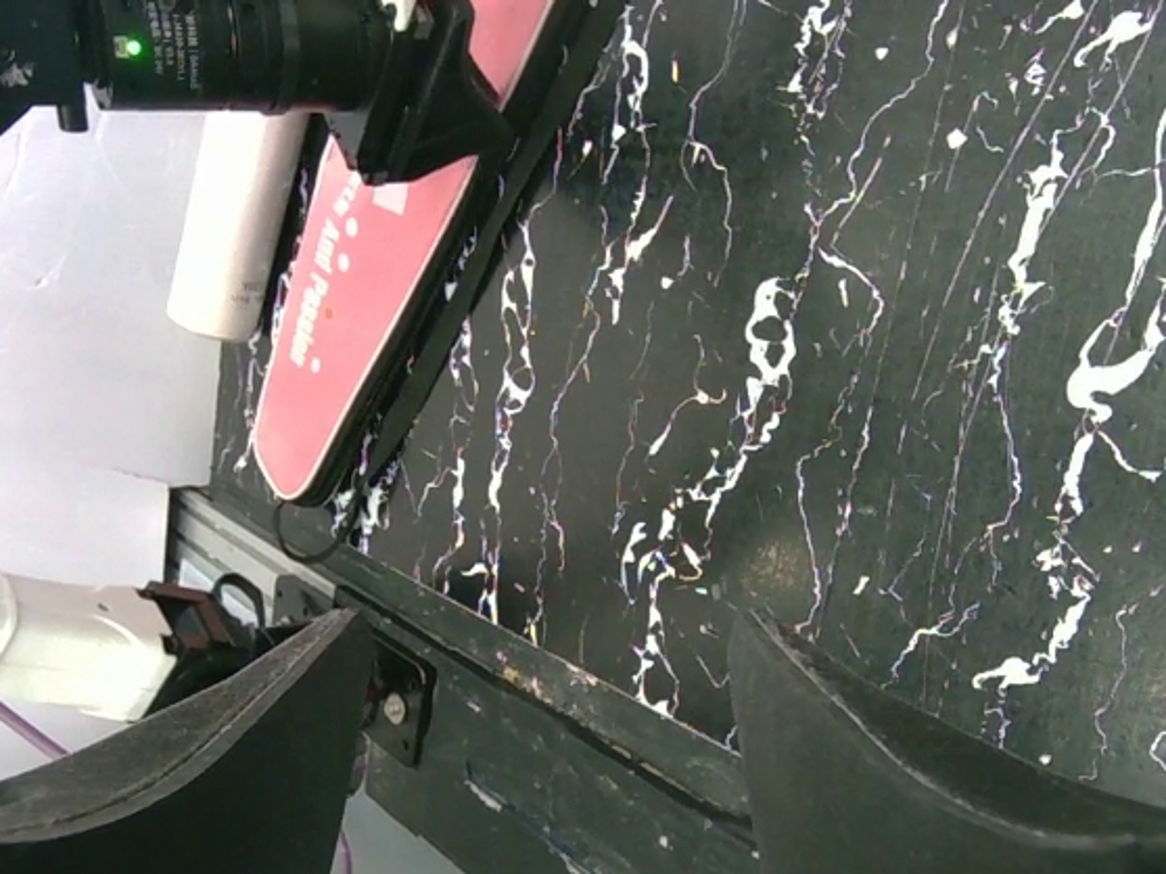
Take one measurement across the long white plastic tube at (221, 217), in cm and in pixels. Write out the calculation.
Physical size ≈ 6.8 cm
Edge pixels: (189, 211), (279, 230)
Apparent size = √((279 − 189)² + (230 − 211)²) = 92 px
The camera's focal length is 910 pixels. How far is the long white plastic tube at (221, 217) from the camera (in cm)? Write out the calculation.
Depth = focal length × physical size ÷ apparent size = 910 × 6.8 ÷ 92 = 67.3 cm
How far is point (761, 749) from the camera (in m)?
0.124
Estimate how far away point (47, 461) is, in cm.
75.4
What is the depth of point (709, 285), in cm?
39.9
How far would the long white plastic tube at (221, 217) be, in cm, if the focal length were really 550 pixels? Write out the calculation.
Depth = focal length × physical size ÷ apparent size = 550 × 6.8 ÷ 92 = 40.7 cm
